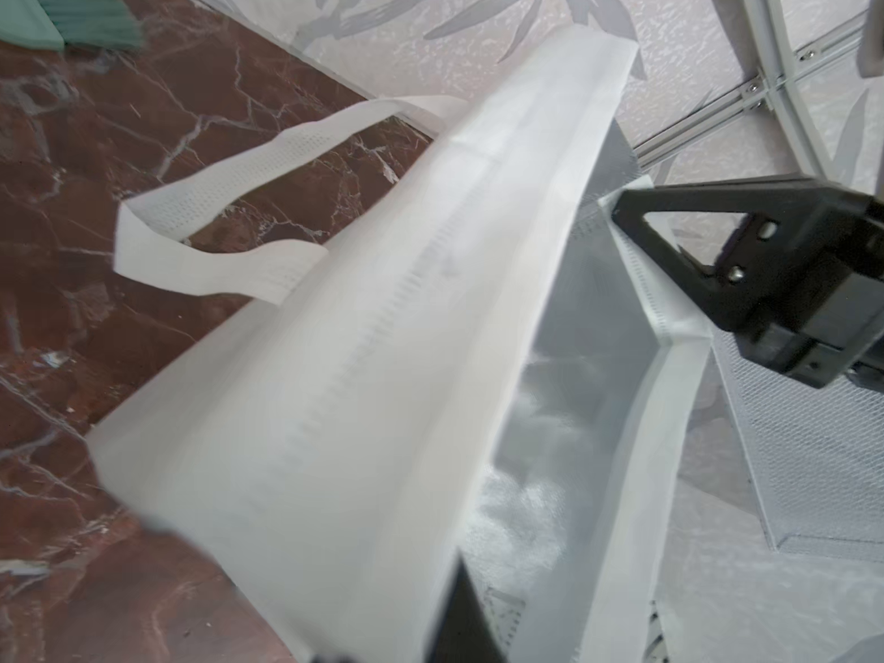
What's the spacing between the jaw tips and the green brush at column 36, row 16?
It's 43.2 centimeters.
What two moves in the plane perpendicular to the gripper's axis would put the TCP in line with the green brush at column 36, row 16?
The gripper should go 28.2 centimeters to the left and 15.1 centimeters up.
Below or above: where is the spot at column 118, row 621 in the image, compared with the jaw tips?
In the image, the spot at column 118, row 621 is below the jaw tips.
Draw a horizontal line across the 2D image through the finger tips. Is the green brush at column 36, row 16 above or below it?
The green brush at column 36, row 16 appears above the finger tips in the 2D image.
